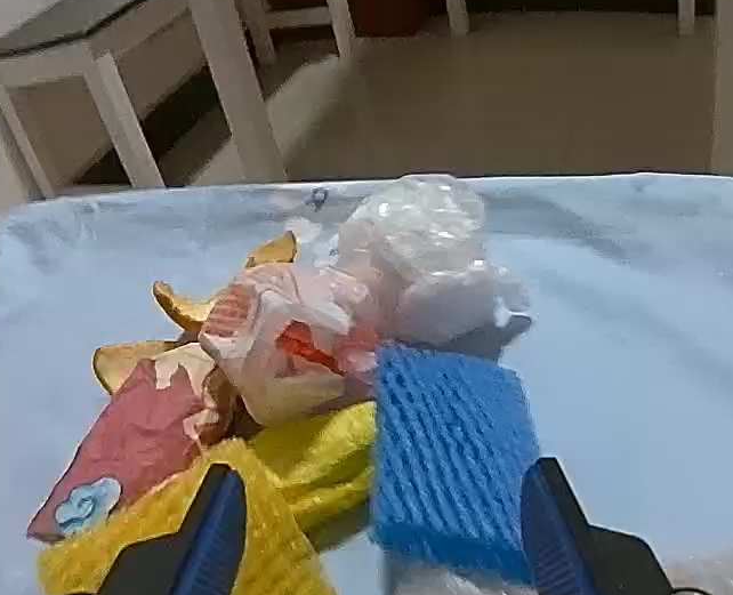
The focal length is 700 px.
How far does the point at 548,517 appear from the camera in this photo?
3.97 inches

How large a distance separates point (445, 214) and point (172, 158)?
1.419 meters

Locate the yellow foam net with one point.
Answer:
[268, 556]

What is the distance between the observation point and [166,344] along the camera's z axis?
0.286 meters

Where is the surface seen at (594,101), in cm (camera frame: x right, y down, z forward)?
(47.1, -40.9, 136.7)

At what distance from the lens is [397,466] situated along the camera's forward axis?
18.0 cm

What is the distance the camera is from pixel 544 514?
0.104 m

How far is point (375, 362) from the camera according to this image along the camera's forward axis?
22.3 cm

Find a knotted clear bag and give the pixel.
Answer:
(417, 242)

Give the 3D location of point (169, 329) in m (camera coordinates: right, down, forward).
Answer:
(-0.089, 0.014, 0.310)

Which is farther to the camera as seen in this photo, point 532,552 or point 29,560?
point 29,560

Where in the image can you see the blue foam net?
[451, 453]

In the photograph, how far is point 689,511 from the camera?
0.620ft

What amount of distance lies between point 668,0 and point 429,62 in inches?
26.37

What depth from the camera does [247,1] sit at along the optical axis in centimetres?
179.2

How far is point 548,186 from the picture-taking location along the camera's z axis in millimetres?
298

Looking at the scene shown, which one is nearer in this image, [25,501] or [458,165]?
[25,501]

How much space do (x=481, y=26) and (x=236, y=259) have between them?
1.615 meters

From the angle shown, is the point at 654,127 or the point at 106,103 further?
the point at 654,127

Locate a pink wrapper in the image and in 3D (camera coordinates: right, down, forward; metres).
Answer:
(137, 442), at (-0.075, 0.047, 0.219)

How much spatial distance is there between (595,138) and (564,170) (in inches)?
5.07
